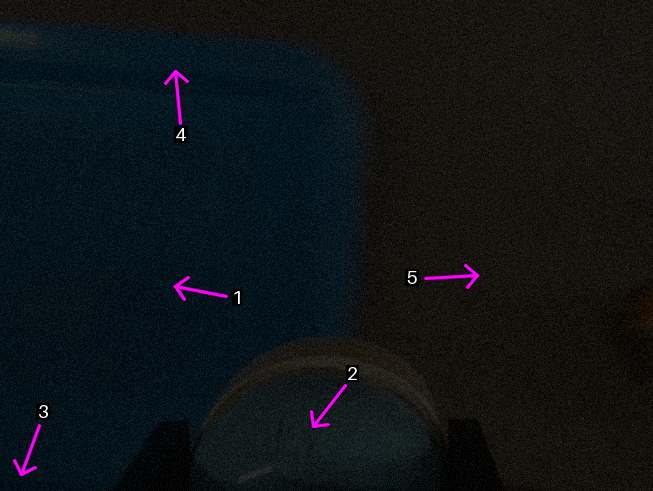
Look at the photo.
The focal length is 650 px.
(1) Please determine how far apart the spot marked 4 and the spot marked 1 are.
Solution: 3.9 inches
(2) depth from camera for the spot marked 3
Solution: 12.8 inches
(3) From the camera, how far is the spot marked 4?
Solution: 10.2 inches
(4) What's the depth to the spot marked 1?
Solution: 12.0 inches
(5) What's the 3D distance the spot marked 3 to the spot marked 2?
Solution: 9.9 inches
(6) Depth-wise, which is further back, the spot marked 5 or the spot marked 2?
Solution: The spot marked 5
